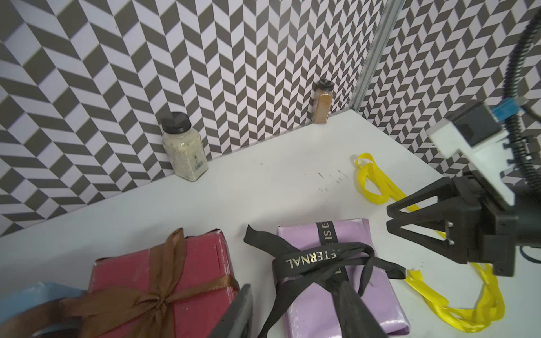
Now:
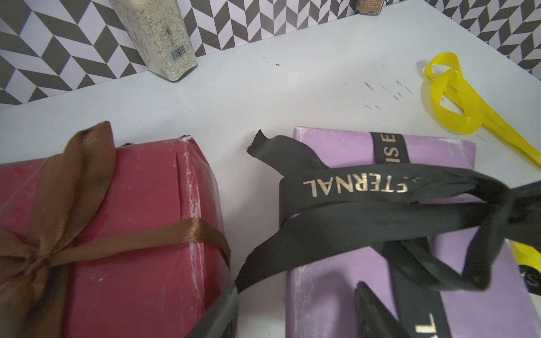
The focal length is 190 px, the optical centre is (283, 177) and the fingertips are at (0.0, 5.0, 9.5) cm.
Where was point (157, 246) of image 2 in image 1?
[211, 290]
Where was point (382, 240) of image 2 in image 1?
[324, 279]
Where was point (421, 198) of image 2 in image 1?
[343, 257]
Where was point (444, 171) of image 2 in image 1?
[350, 244]
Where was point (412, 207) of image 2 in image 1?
[339, 262]
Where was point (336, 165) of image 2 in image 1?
[301, 247]
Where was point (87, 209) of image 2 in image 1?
[177, 274]
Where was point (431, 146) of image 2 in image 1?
[346, 226]
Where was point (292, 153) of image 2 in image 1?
[275, 242]
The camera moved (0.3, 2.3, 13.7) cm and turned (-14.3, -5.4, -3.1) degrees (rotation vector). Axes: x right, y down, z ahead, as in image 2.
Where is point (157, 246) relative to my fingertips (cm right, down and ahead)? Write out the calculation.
Match in image 1: (211, 290)
Lens distortion: small
Without the rotation = (211, 290) rotated by (14.3, 5.4, 3.1) degrees = (233, 228)
Shift in x = 233 − 157 = 76 px
Pixels from centre = 233 − 283 = -50 px
Depth = (focal length × move right − pixels from centre × move ahead) / shift = (190 × 0.3 − (-50) × 13.7) / 76 = (57 − (-685)) / 76 = 742 / 76 = 9.8 cm
Right of the camera ≈ -6.5 cm
Down from the camera ≈ 3.3 cm
Offset = (right, down, depth) − fingertips = (-6.5, 3.3, 9.8) − (0.0, 5.0, 9.5) = (-6.5, -1.7, 0.3) cm
Between the fingers? no
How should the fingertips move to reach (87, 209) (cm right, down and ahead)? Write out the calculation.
Match in image 1: (177, 274)
Lens distortion: small
Without the rotation = (177, 274) rotated by (14.3, 5.4, 3.1) degrees = (204, 213)
Shift in x = 204 − 87 = 117 px
Pixels from centre = 204 − 283 = -79 px
Depth = (focal length × move right − pixels from centre × move ahead) / shift = (190 × 0.3 − (-79) × 13.7) / 117 = (57 − (-1082.3)) / 117 = 1139.3 / 117 = 9.7 cm
Right of the camera = (x − centre x) × depth / focal length = (87 − 283) × 9.7 / 190 = -10.0 cm
Down from the camera = (y − centre y) × depth / focal length = (209 − 177) × 9.7 / 190 = 1.6 cm
Offset = (right, down, depth) − fingertips = (-10.0, 1.6, 9.7) − (0.0, 5.0, 9.5) = (-10.0, -3.4, 0.2) cm
Between the fingers? no
